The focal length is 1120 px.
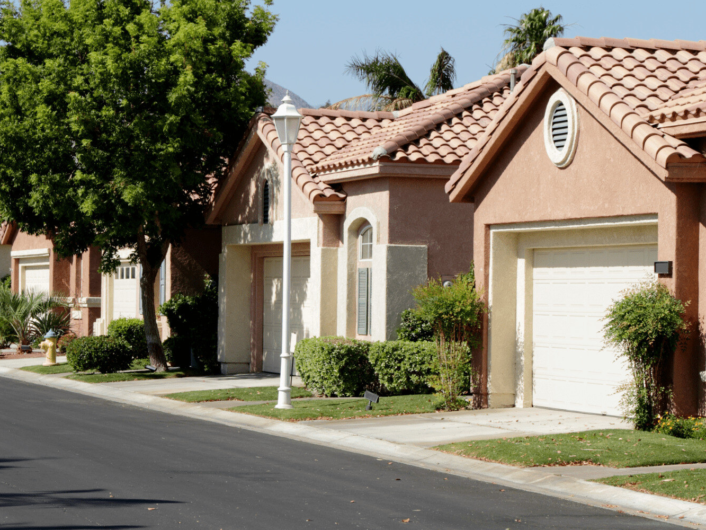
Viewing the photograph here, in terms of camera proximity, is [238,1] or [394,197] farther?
[238,1]

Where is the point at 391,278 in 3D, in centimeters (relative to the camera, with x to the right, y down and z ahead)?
(64, 22, 1855)

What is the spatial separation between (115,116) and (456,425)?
9.97 m

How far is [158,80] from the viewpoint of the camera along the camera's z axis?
833 inches

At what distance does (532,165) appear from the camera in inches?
609

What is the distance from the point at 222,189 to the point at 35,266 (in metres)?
15.1

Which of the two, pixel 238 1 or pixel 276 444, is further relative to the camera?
pixel 238 1

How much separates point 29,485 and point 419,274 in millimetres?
9716

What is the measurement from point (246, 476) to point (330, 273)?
375 inches

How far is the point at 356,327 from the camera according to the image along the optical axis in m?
19.6

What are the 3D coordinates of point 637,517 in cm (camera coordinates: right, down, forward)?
(231, 204, 898)

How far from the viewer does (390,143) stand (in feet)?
61.0

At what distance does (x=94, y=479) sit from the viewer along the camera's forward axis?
34.4ft

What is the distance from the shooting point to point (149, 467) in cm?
1131

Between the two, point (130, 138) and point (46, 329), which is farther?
point (46, 329)

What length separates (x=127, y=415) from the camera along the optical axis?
16.5 metres

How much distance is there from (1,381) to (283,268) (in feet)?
21.4

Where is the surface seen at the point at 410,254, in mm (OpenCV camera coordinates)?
(967, -173, 18725)

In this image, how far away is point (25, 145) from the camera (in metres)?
21.2

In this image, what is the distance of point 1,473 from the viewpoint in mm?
10776

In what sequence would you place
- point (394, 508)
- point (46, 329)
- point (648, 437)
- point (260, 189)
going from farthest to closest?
point (46, 329) > point (260, 189) > point (648, 437) > point (394, 508)

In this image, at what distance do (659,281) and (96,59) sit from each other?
11.8 metres

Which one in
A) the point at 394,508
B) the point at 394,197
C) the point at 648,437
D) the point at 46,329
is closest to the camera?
the point at 394,508
